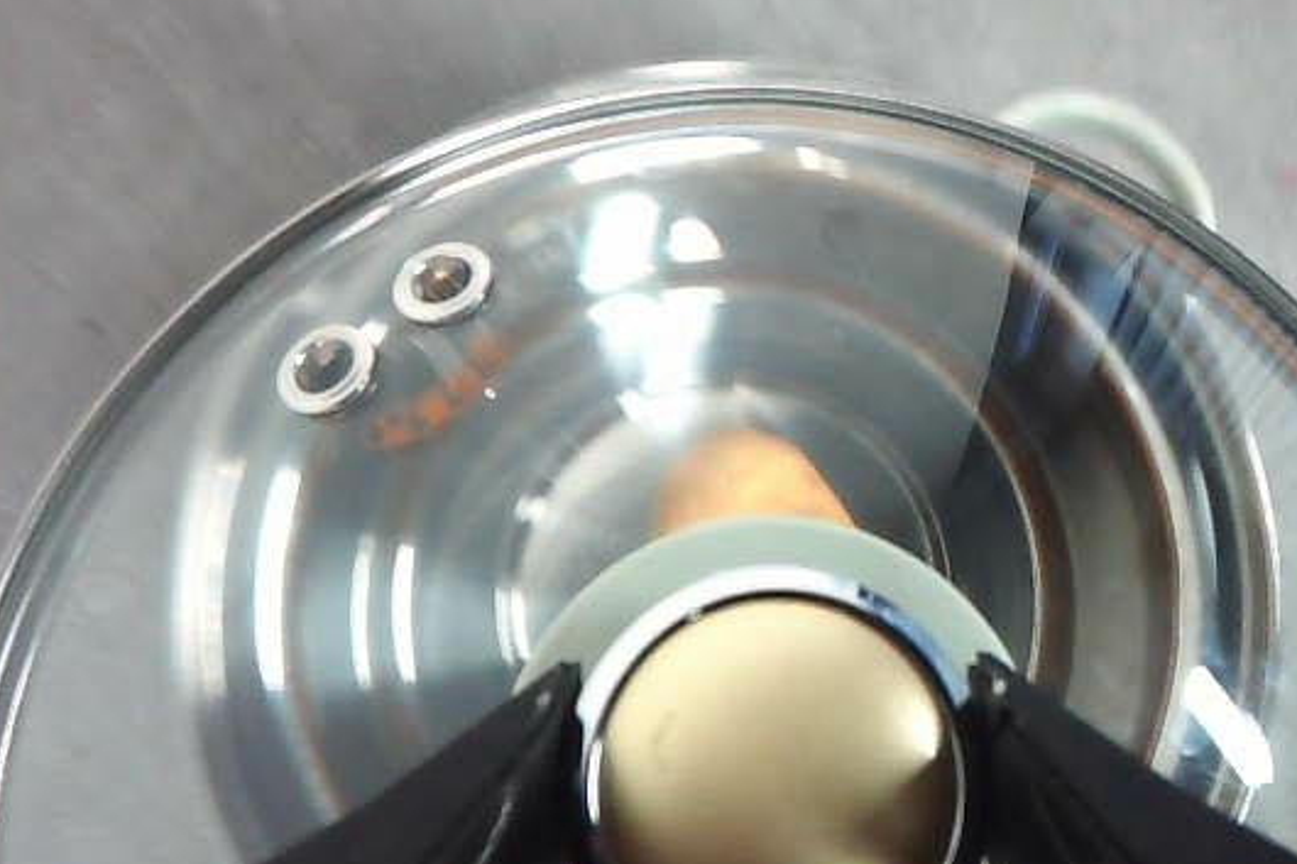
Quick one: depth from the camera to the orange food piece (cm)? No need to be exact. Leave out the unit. 29
